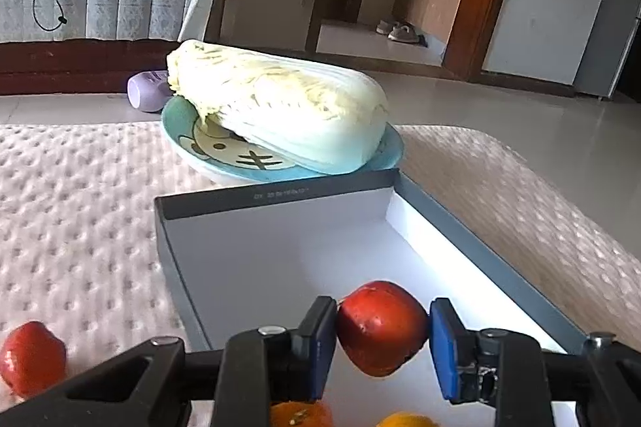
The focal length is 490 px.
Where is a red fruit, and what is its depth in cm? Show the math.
Location: (383, 326)
Opposite edges: (347, 353), (414, 298)
Apparent span = √((414 − 347)² + (353 − 298)²) = 87 px
Actual span ≈ 2.7 cm
Distance from the camera = focal length × actual span ÷ apparent span = 490 × 2.7 ÷ 87 = 15.2 cm
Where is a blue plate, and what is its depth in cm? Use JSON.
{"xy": [215, 140], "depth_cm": 40.8}
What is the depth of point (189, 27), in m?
1.49
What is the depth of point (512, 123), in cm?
235.3
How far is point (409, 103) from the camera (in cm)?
223.9
